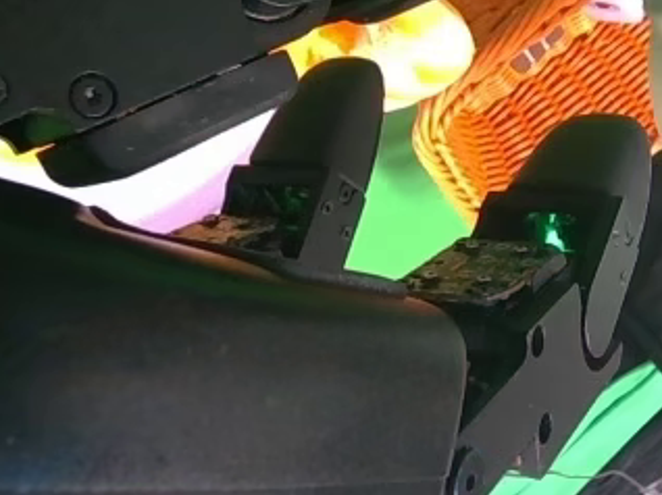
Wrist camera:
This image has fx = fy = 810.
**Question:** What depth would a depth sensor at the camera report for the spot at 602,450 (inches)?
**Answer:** approx. 40.9 in

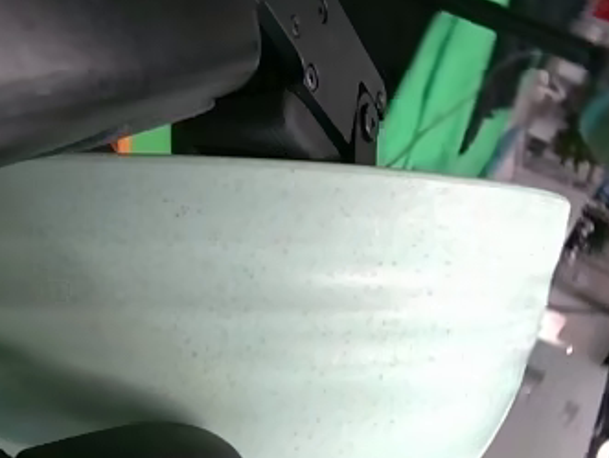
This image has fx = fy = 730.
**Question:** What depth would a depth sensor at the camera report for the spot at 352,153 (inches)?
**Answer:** approx. 4.6 in

